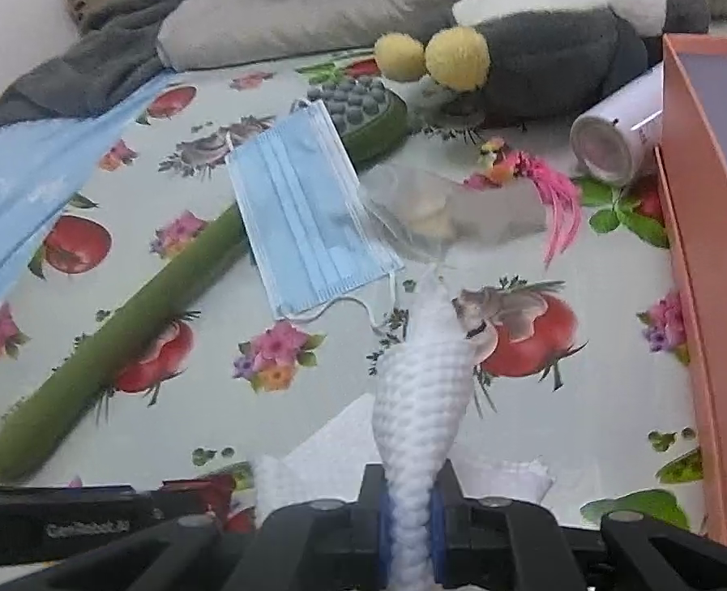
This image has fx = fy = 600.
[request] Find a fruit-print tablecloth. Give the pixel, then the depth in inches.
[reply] (587,400), 11.7 in
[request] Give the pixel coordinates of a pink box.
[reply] (697,285)
